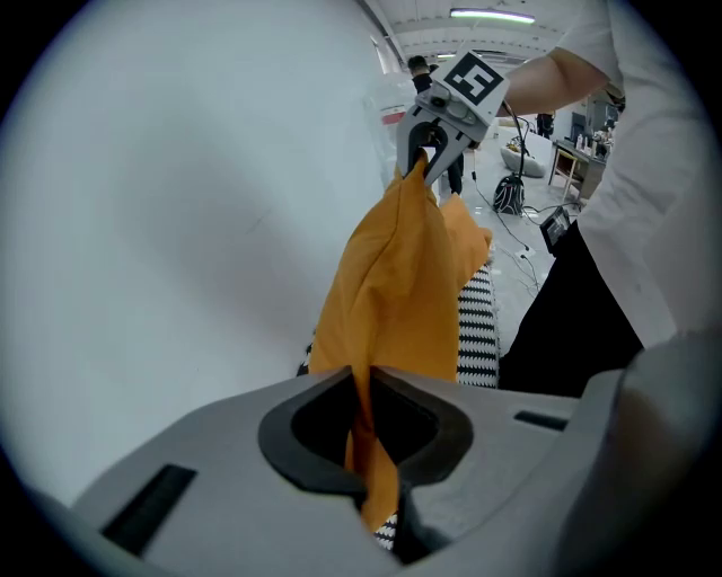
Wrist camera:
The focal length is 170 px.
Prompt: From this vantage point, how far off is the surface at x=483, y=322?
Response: About 26.3 inches.

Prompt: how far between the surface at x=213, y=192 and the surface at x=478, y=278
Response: About 43.9 inches.

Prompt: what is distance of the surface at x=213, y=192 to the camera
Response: About 10.2 inches.

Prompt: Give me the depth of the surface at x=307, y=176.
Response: About 19.8 inches.

